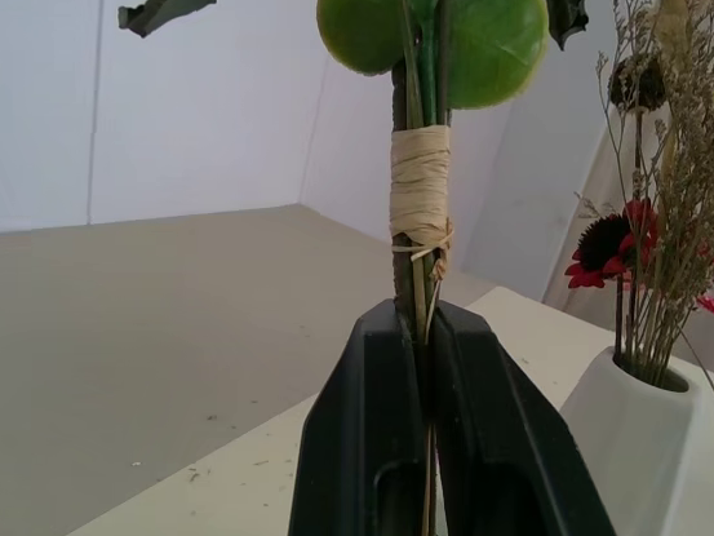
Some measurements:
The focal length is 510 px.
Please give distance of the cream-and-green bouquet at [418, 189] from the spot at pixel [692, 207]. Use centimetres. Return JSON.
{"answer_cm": 13.7}

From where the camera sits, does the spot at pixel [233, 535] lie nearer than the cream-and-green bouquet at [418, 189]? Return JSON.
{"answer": false}

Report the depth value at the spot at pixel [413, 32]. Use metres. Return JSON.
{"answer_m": 0.094}

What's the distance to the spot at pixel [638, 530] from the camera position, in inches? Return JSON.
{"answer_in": 7.8}

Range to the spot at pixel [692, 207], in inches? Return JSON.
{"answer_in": 6.9}

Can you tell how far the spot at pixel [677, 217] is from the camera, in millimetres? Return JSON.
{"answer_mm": 180}

